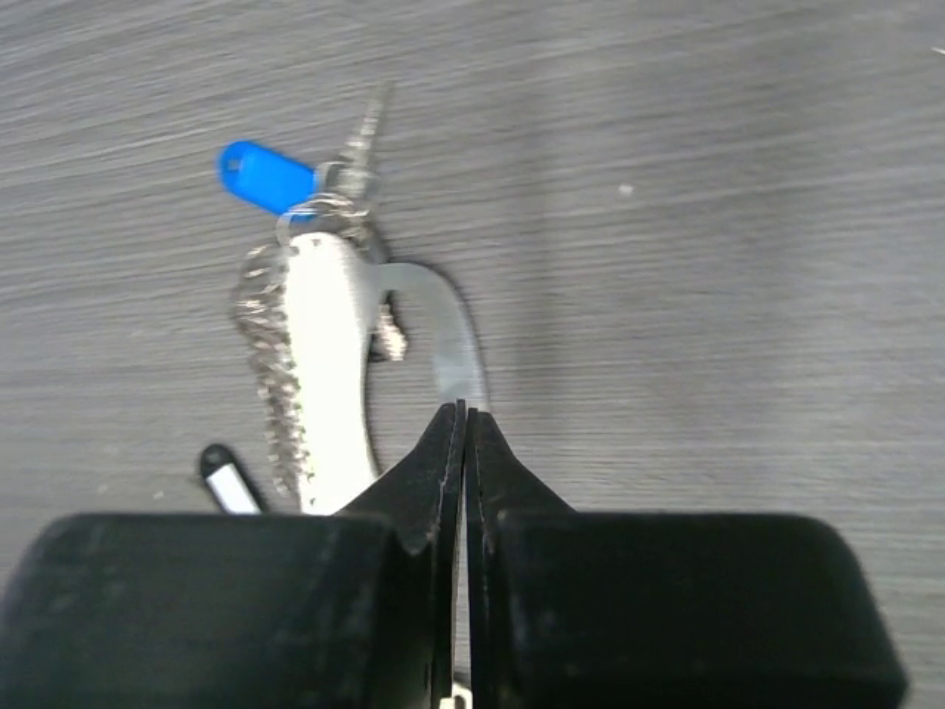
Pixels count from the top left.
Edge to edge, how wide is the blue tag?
22 mm
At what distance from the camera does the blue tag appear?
227 mm
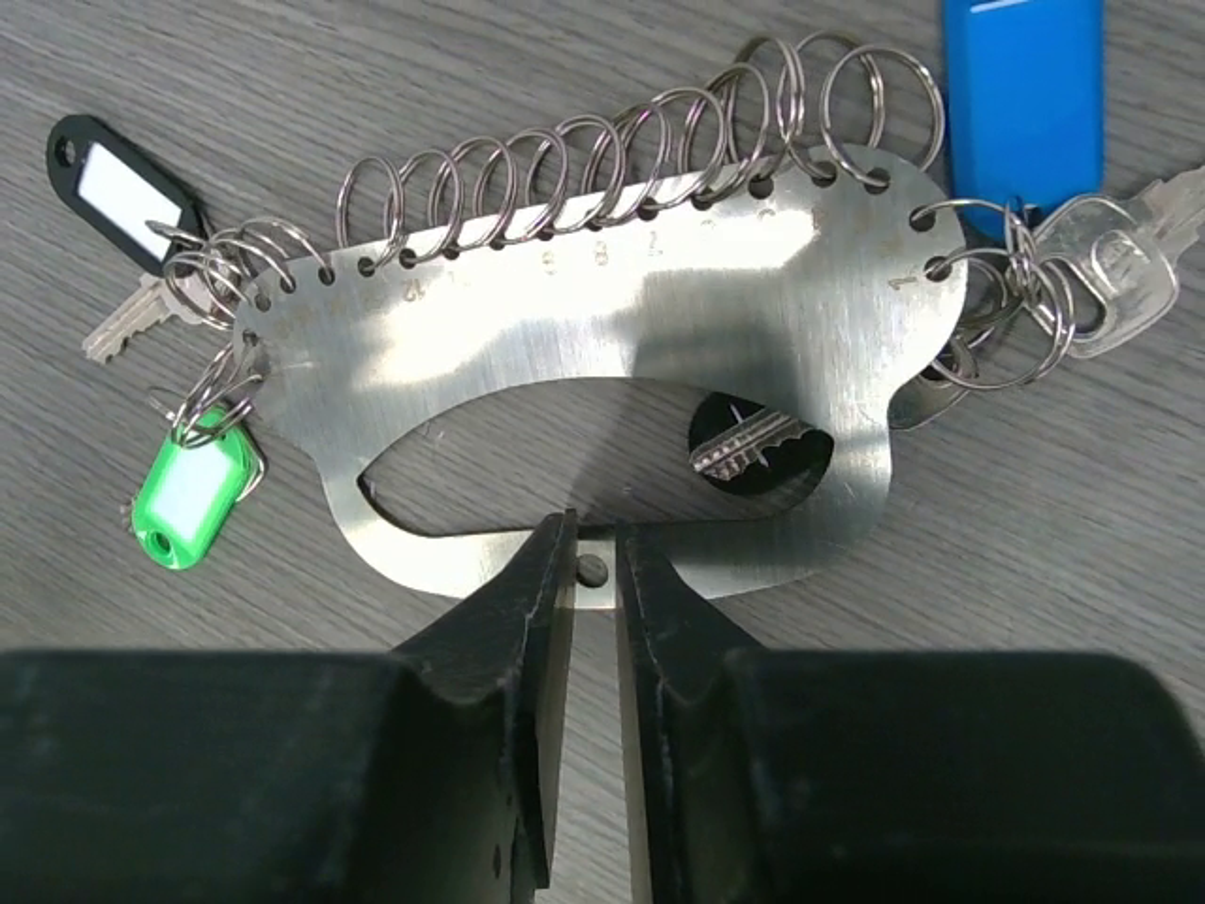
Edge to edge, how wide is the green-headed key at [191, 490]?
22 mm
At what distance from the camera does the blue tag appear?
112 mm
